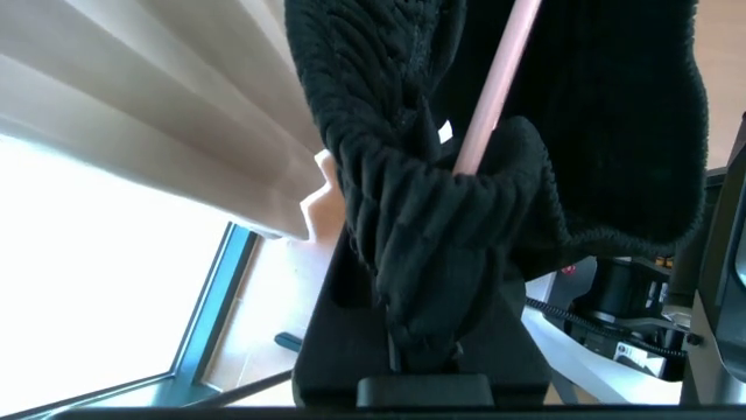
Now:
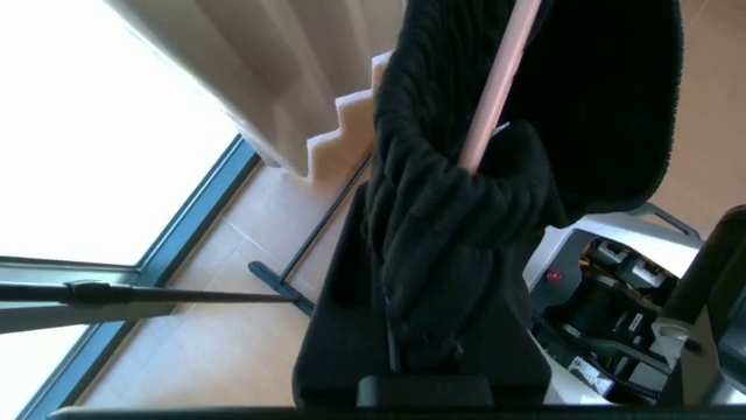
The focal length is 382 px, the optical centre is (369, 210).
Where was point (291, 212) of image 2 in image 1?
[301, 275]
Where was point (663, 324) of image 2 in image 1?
[670, 313]
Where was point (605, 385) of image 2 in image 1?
[658, 364]
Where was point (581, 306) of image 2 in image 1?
[605, 289]
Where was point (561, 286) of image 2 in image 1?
[578, 276]
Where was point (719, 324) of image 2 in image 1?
[712, 312]
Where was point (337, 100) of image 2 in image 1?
[316, 157]
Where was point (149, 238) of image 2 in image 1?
[175, 340]
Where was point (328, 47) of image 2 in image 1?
[287, 115]
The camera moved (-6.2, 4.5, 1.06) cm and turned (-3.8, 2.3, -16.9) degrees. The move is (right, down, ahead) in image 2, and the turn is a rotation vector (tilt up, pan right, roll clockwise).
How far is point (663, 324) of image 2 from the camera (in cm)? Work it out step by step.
Match in image 1: (670, 313)
Lens distortion: small
Corrected for the turn = (670, 313) rotated by (3.8, -2.3, 16.9) degrees = (603, 360)
Shift in x = 603 − 663 = -60 px
Pixels from centre = 603 − 369 = 234 px
Depth = (focal length × move right − pixels from centre × move ahead) ÷ shift = (382 × (-6.2) − 234 × 1.06) ÷ (-60) = (-2368.4 − 248.04) ÷ (-60) = -2616.44 ÷ (-60) = 43.6 cm
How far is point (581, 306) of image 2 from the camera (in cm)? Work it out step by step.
Match in image 1: (605, 289)
Lens distortion: small
Corrected for the turn = (605, 289) rotated by (3.8, -2.3, 16.9) degrees = (553, 322)
Shift in x = 553 − 581 = -28 px
Pixels from centre = 553 − 369 = 184 px
Depth = (focal length × move right − pixels from centre × move ahead) ÷ shift = (382 × (-6.2) − 184 × 1.06) ÷ (-28) = (-2368.4 − 195.04) ÷ (-28) = -2563.44 ÷ (-28) = 91.6 cm
